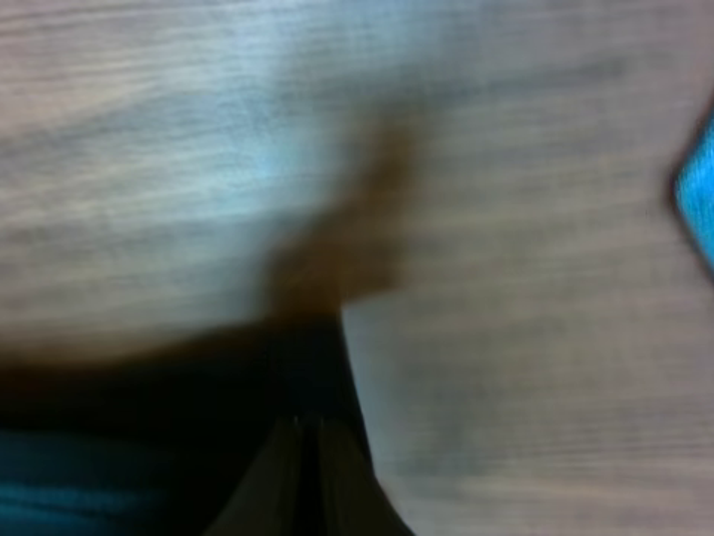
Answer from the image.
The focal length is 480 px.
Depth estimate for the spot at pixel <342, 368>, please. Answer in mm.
Approximately 147 millimetres.
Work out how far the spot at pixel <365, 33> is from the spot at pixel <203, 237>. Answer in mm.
Just about 68 millimetres.
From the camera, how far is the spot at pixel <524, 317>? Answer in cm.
Estimated at 14.4 centimetres.
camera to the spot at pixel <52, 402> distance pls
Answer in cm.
Close to 14.7 centimetres.
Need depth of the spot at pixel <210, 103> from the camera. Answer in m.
I'd estimate 0.122 metres.
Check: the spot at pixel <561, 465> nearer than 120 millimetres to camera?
no
